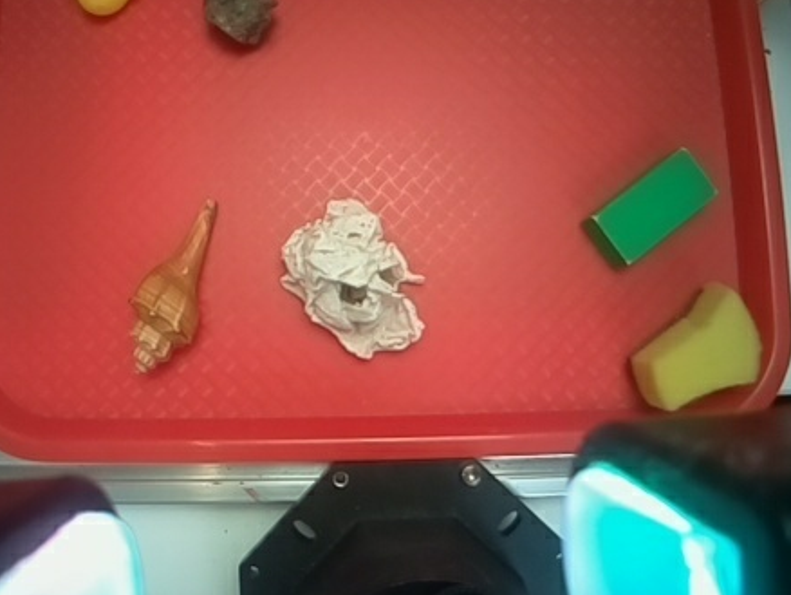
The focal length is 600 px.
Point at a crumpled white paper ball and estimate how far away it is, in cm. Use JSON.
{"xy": [349, 279], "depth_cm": 27.8}
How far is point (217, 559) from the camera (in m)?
0.288
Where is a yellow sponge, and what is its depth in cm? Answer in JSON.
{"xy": [697, 346], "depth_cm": 27.0}
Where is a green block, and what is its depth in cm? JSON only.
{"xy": [652, 205], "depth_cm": 28.2}
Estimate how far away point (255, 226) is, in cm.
29.0
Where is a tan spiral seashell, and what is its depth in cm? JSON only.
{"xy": [176, 295], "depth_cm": 27.3}
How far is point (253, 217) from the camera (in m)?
0.290
